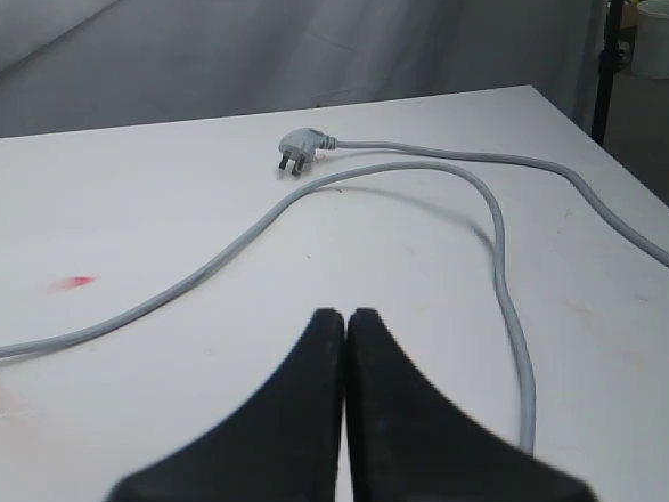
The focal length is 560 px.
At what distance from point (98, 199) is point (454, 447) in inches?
20.68

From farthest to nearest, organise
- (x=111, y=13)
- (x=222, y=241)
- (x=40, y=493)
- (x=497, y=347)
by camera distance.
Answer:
1. (x=111, y=13)
2. (x=222, y=241)
3. (x=497, y=347)
4. (x=40, y=493)

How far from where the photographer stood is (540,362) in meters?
0.356

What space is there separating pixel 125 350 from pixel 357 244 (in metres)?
0.188

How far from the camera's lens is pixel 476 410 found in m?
0.332

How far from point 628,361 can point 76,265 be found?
1.324ft

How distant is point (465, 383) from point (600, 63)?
888 millimetres

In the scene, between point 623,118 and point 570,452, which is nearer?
point 570,452

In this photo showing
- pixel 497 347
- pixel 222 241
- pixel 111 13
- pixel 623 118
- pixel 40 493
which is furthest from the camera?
pixel 623 118

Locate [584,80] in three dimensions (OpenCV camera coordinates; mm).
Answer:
(461, -315, 1027)

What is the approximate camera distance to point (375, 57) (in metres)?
0.936

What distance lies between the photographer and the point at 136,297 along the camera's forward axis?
0.420m

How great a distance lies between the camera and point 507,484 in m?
0.057

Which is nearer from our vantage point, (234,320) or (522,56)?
(234,320)

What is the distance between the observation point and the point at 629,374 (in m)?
0.346

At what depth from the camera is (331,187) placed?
20.75 inches

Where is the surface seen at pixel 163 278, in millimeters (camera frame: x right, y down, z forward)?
(-131, 21, 435)

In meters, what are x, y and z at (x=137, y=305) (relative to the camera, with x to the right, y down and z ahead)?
(-0.143, 0.039, 0.414)

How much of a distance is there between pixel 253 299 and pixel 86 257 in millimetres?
154

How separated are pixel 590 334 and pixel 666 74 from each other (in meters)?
2.580

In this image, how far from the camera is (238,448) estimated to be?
0.066m

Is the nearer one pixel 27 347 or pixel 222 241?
pixel 27 347

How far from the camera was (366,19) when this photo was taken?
898mm
